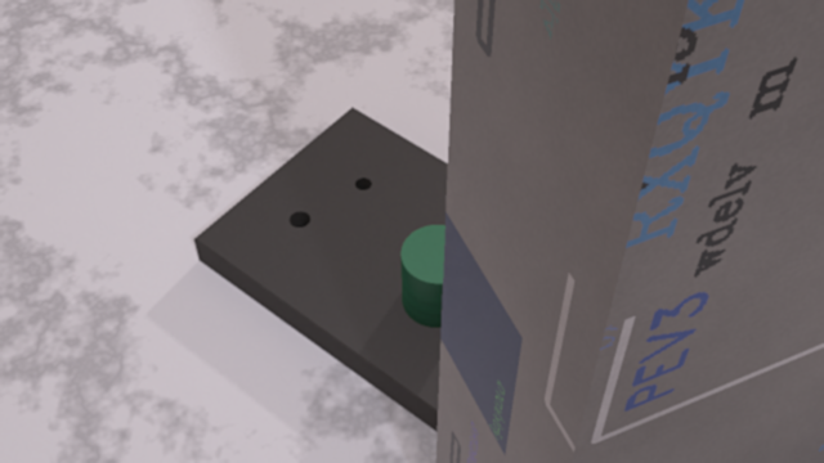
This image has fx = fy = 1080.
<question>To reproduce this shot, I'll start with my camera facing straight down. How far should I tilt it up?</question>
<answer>39 deg</answer>
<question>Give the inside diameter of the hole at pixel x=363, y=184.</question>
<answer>6 millimeters</answer>
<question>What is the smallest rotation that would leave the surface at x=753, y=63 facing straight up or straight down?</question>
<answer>90 deg</answer>
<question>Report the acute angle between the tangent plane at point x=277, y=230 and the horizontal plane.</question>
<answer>0 deg</answer>
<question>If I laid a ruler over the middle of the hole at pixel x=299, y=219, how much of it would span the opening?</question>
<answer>7 millimeters</answer>
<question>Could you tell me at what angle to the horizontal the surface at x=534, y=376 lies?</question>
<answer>90 deg</answer>
